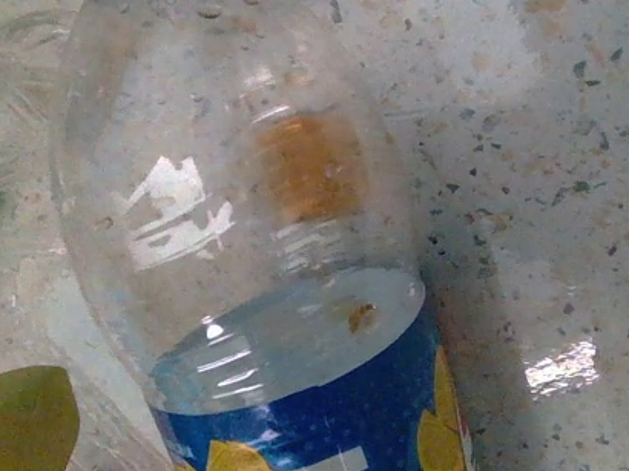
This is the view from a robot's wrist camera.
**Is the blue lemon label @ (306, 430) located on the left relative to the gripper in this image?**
yes

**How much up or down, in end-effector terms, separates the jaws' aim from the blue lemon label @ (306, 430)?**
down 0.6 centimetres

